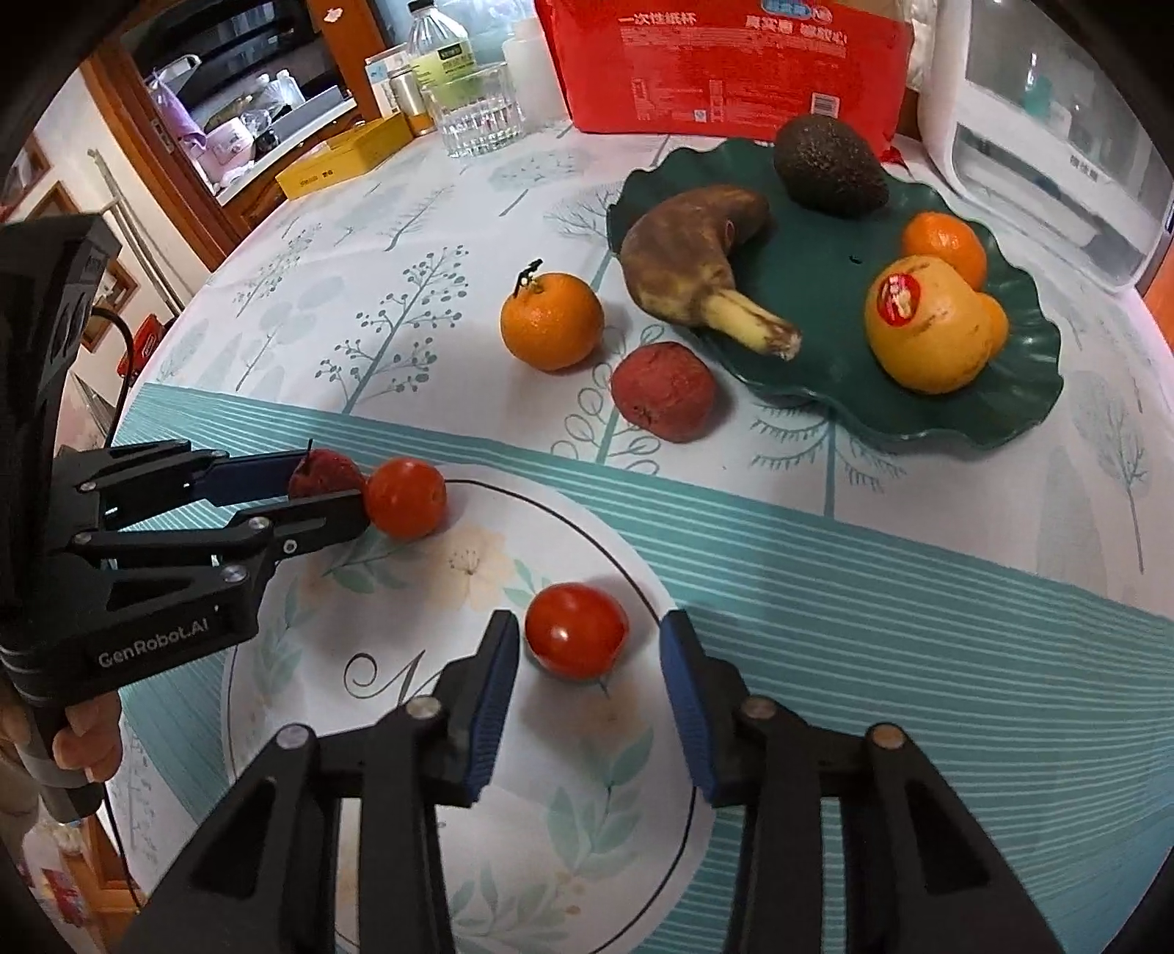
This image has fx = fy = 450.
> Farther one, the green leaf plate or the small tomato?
I'd go with the green leaf plate.
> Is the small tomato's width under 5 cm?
yes
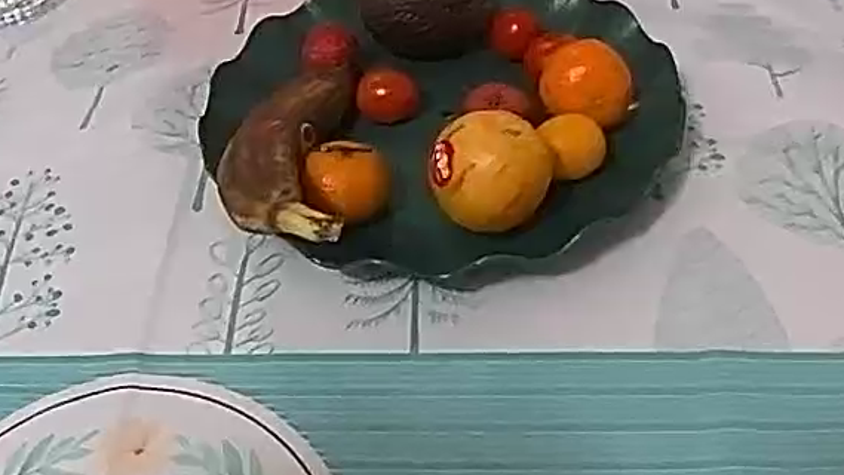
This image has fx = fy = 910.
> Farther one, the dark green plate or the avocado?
I'd go with the avocado.
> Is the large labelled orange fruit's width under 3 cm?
no
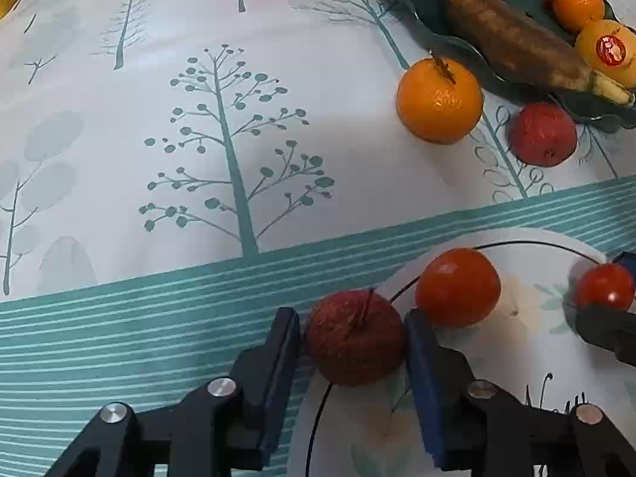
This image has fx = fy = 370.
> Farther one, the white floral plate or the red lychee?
I'd go with the white floral plate.
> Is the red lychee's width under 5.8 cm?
yes
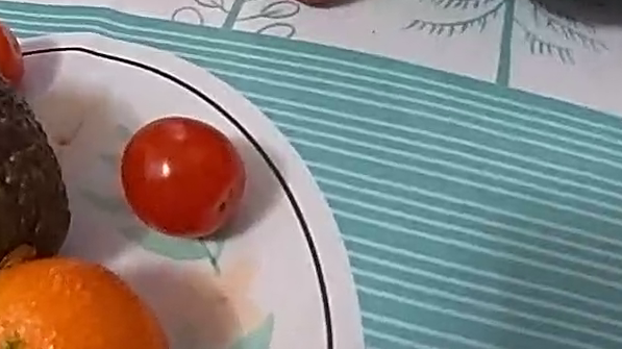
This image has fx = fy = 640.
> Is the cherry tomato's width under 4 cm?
yes
